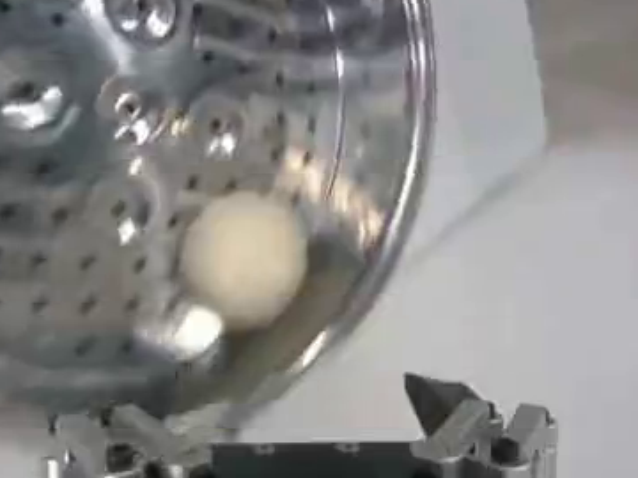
**Question:** For my depth test, please say which of the point at (204,130) and the point at (504,218) is the farther object.
**Answer:** point at (504,218)

**Question:** Along the optical axis, what's the offset from the point at (210,211) to the point at (564,273) in inches?
**Answer:** 10.1

**Question:** Say the depth of the point at (264,323). Measure in inches.
**Answer:** 12.3

**Question:** Looking at this photo, what's the depth of the point at (22,45) in inches?
**Answer:** 9.9

**Question:** How much distance separates the camera from the point at (45,259) in inches?
**Answer:** 10.7

**Question:** Distance of the point at (504,218) relative to the point at (264,323) in inches?
**Answer:** 17.8

**Question:** I want to know how far the point at (45,259) is from the point at (564,273). Measure in inches.
**Answer:** 18.9

